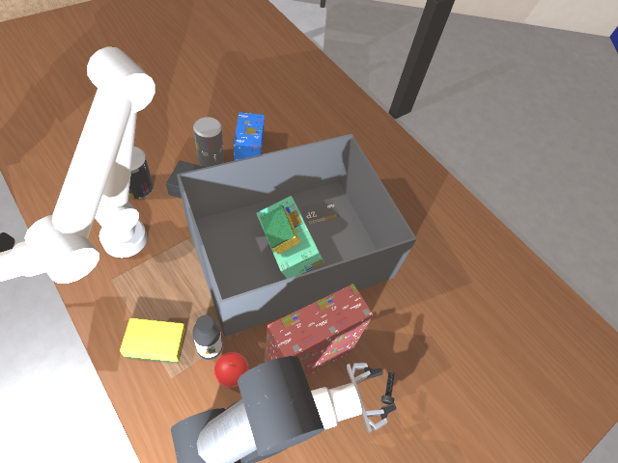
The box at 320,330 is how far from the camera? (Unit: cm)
73.8
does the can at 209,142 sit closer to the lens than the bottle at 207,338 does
No
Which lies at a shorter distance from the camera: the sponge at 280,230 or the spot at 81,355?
sponge at 280,230
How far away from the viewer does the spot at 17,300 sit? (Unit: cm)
185.4
